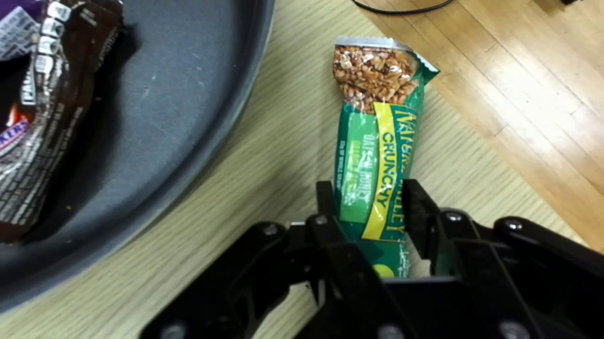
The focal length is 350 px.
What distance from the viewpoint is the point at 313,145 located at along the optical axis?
0.611ft

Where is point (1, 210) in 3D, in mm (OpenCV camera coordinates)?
(-127, 17, 146)

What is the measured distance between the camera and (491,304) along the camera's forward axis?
76 millimetres

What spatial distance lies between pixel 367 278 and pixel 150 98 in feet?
0.484

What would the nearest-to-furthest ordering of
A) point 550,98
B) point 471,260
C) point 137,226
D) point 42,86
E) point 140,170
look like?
point 471,260 < point 137,226 < point 42,86 < point 140,170 < point 550,98

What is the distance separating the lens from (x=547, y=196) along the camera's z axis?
100.0 cm

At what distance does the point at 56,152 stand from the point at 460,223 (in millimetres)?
172

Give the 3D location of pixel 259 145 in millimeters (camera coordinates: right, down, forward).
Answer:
(-24, -13, 184)

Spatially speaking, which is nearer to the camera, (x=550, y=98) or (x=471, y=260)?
(x=471, y=260)

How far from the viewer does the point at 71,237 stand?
0.539 ft

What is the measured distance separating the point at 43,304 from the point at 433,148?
0.208 metres

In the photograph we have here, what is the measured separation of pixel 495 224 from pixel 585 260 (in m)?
0.026

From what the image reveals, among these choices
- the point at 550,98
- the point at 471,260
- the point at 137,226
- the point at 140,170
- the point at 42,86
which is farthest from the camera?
the point at 550,98

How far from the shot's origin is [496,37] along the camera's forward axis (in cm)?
108.5

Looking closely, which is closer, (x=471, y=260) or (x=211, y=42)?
(x=471, y=260)

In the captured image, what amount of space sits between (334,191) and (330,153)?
3.0 cm

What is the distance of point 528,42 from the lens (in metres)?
1.086

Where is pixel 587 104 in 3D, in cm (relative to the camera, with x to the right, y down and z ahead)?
(86.3, -19.9, 105.5)

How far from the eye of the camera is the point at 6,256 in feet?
0.526

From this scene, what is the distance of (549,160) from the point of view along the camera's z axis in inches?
40.18

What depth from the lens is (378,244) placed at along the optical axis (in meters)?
0.155

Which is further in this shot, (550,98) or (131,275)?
(550,98)

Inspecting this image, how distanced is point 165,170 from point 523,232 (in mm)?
155
